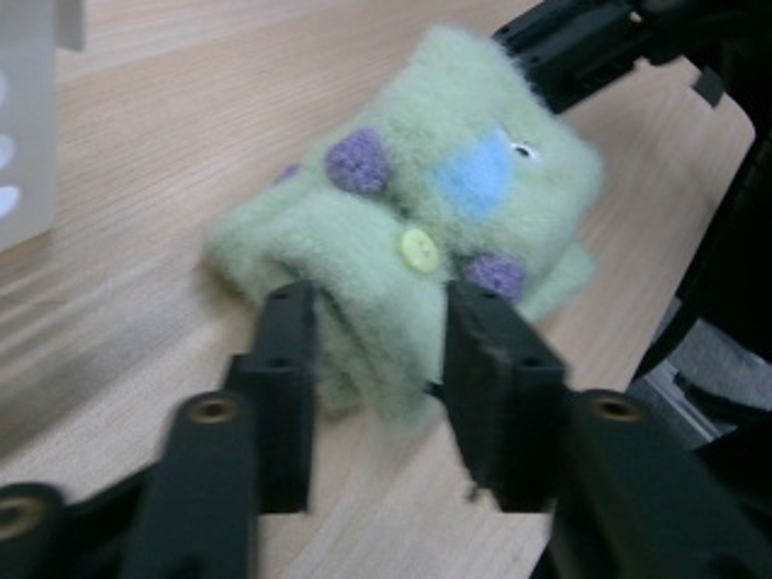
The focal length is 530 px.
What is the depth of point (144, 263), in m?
0.138
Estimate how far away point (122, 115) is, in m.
0.158
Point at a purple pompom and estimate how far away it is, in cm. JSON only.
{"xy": [359, 164], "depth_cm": 13.2}
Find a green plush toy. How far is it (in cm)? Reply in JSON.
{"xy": [444, 193], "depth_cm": 13.3}
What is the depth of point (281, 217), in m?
0.132
